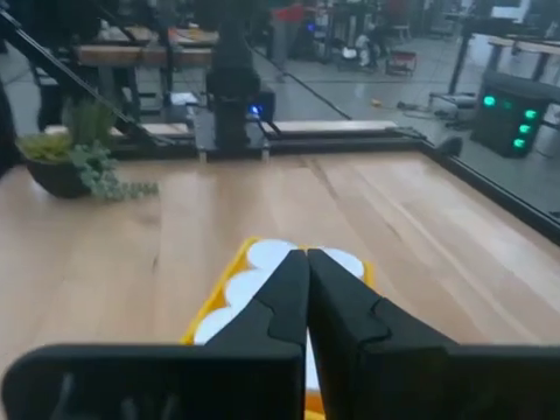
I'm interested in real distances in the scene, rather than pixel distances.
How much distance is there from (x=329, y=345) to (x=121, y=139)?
0.616 meters

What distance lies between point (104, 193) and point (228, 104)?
0.800ft

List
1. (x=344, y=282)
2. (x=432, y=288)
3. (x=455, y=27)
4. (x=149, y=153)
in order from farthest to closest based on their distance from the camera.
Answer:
1. (x=455, y=27)
2. (x=149, y=153)
3. (x=432, y=288)
4. (x=344, y=282)

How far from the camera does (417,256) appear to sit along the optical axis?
440mm

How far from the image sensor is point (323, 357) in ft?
0.266

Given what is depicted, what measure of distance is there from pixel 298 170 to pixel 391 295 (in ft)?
0.987

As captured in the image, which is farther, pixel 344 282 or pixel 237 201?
pixel 237 201

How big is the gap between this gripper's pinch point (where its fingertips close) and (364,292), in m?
0.033

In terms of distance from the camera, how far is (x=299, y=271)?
0.290 feet

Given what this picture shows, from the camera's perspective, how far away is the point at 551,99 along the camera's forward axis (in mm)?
3179

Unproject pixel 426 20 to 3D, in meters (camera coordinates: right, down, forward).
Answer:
(1.638, -2.123, 4.270)

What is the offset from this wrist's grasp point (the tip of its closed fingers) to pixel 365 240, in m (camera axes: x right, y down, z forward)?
(0.096, 0.018, 0.351)

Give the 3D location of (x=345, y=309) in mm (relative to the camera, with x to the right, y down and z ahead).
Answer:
(12, 18, 70)

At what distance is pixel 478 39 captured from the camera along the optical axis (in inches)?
152.86

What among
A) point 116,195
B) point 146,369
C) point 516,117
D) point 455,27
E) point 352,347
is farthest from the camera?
point 455,27

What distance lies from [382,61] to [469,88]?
1061mm

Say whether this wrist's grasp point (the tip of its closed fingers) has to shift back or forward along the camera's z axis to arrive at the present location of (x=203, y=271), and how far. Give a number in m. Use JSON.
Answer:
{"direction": "forward", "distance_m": 0.277}

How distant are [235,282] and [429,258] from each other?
26.5 centimetres

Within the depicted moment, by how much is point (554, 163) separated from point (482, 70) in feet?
3.978

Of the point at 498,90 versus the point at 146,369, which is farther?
the point at 498,90

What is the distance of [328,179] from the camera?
60.7 cm

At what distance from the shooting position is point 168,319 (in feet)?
1.076

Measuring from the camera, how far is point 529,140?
3344mm

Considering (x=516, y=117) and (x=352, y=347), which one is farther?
(x=516, y=117)

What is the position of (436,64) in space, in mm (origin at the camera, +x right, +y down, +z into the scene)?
(1761, -1632, 4292)

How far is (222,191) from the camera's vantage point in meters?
0.542

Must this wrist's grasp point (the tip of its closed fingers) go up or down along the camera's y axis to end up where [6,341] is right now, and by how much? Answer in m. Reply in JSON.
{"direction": "down", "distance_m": 0.086}
